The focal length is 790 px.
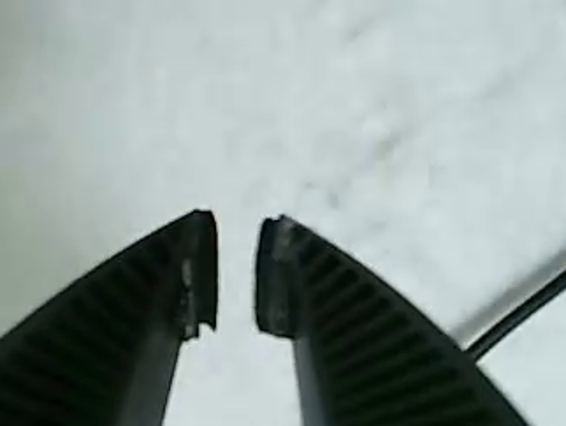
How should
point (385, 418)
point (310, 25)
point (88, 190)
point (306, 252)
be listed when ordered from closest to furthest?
point (385, 418) < point (306, 252) < point (310, 25) < point (88, 190)

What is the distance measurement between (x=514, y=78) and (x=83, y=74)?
101 mm

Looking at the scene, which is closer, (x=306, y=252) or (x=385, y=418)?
(x=385, y=418)

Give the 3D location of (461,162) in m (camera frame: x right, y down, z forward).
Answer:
(0.044, -0.012, 0.197)

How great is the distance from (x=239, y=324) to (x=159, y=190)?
47 mm

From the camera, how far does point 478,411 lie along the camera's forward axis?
9.2cm

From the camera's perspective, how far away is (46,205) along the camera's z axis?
0.660 feet

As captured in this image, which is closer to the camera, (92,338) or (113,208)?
(92,338)

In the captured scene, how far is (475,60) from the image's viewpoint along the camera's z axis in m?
0.18

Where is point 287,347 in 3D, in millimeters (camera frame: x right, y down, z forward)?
(1, 37, 226)

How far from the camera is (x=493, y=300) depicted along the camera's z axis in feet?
0.72

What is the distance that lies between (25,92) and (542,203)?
131mm

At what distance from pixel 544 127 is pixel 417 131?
31mm

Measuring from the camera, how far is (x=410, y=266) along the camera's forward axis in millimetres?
213

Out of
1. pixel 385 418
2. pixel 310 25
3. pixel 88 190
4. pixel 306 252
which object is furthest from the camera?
pixel 88 190

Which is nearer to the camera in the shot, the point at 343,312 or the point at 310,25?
the point at 343,312

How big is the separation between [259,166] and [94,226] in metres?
0.05

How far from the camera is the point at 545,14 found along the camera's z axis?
178 millimetres

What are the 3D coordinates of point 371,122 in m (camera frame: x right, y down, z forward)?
(0.022, -0.022, 0.191)

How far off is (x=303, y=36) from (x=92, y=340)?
0.10 m

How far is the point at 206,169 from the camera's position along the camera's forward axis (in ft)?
0.65

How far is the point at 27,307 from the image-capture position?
0.22 metres

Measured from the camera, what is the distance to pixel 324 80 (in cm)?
18.5
